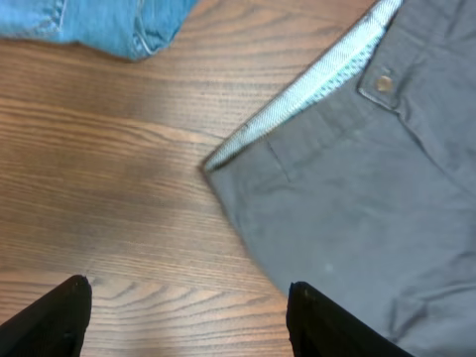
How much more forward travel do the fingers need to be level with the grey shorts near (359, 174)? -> 0.232 meters
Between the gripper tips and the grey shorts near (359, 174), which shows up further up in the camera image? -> the grey shorts near (359, 174)
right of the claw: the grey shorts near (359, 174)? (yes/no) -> yes
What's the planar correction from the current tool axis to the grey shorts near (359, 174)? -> right by 0.175 meters, down by 0.070 meters
